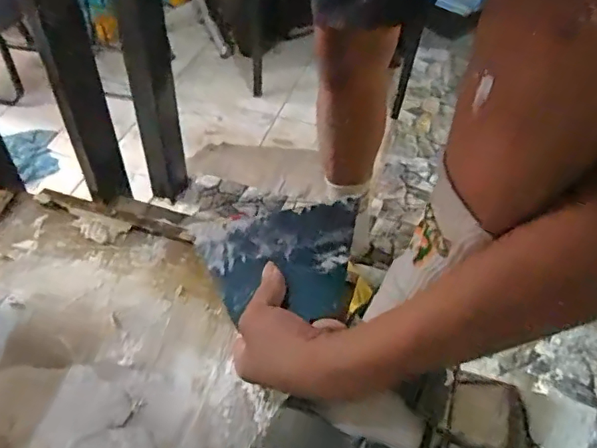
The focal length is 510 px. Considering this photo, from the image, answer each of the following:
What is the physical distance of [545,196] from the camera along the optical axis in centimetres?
31.6

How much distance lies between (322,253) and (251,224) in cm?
6.5

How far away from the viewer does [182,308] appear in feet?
1.510

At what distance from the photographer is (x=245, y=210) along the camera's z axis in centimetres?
112.9

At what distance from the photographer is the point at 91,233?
51.6cm

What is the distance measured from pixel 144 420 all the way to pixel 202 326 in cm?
9.2

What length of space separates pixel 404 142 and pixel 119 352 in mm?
1122

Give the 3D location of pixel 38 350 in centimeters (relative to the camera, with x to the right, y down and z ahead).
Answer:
(-20.8, 10.1, 41.1)

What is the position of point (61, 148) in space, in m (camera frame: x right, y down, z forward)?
(-0.693, -0.222, 1.498)

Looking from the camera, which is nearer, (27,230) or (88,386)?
(88,386)

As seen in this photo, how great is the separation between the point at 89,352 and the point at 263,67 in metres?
1.536

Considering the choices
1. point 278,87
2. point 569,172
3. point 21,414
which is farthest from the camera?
point 278,87

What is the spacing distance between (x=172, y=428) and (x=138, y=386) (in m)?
0.046

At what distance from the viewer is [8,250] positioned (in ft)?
1.617

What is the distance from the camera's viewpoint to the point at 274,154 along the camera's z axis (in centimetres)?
156.9

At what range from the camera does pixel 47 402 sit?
37.7 centimetres

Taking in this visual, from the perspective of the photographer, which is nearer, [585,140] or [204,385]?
[585,140]

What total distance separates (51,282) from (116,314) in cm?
7.3

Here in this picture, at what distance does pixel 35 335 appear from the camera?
0.423 m

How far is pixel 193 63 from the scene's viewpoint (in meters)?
1.952

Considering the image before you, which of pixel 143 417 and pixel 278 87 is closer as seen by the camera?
pixel 143 417

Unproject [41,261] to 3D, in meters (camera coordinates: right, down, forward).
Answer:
(-0.245, 0.036, 0.488)

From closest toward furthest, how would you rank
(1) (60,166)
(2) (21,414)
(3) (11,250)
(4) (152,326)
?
(2) (21,414) → (4) (152,326) → (3) (11,250) → (1) (60,166)
